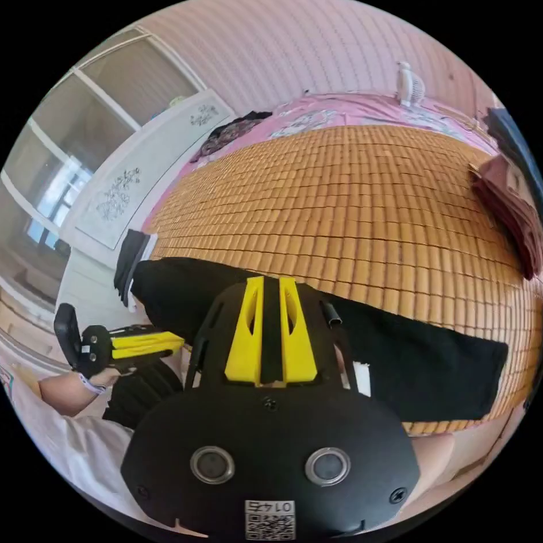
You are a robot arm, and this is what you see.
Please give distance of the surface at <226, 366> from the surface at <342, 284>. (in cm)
About 25 centimeters

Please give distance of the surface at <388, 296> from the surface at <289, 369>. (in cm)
About 24 centimeters

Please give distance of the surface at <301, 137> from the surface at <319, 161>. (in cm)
About 28 centimeters

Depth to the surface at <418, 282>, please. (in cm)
About 20 centimeters

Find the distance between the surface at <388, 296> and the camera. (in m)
About 0.22 meters

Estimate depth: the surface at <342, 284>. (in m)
About 0.26 meters

